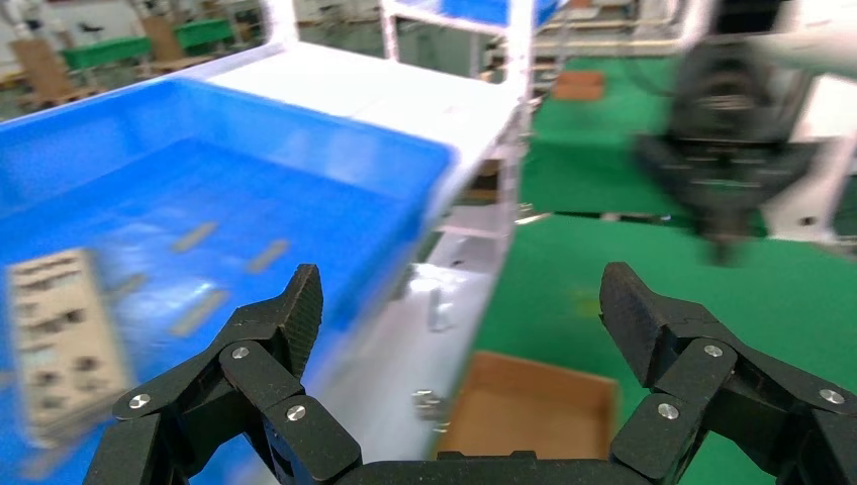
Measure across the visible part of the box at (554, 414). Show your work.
True size ≈ 19.0 cm
Endpoints: (457, 400), (615, 424)
Apparent size = √((615 - 457)² + (424 - 400)²) = 160 px
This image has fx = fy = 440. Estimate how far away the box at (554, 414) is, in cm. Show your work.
Distance = focal length × true size / apparent size = 440 × 19.0 / 160 = 52.2 cm
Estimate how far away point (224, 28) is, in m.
3.604
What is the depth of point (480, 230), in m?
1.710
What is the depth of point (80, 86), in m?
3.213
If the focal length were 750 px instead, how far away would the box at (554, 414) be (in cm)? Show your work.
Distance = focal length × true size / apparent size = 750 × 19.0 / 160 = 89.1 cm
